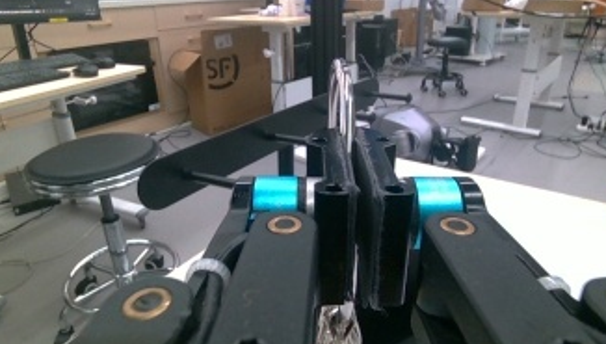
So which is further, the spot at pixel column 131, row 105 or the spot at pixel column 281, row 49? -> The spot at pixel column 131, row 105
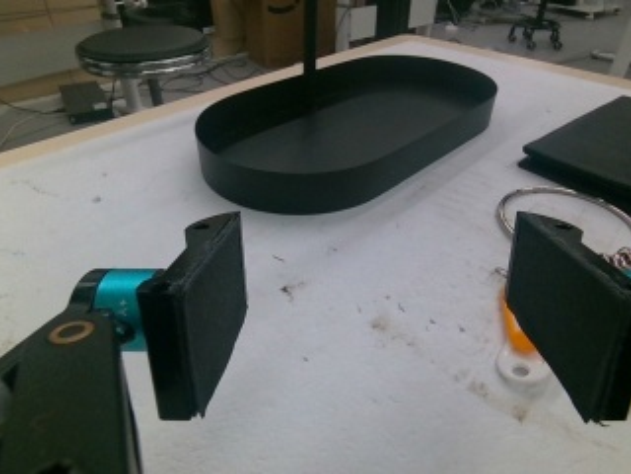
So which is further, the spot at pixel column 18, row 176 or the spot at pixel column 505, row 127? -> The spot at pixel column 505, row 127
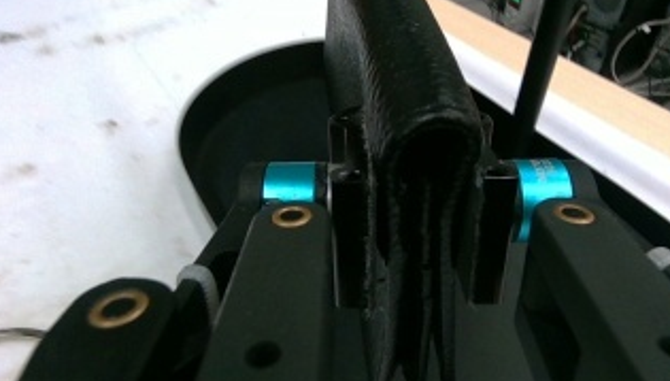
So which is further, the spot at pixel column 581, row 128 or the spot at pixel column 411, row 292? -> The spot at pixel column 581, row 128
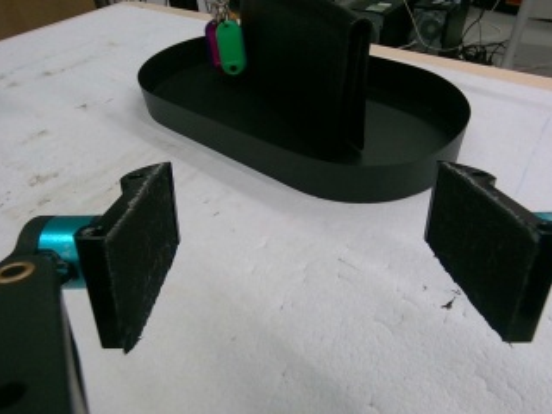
So which is further, the spot at pixel column 118, row 130 or the spot at pixel column 64, row 235? -> The spot at pixel column 118, row 130
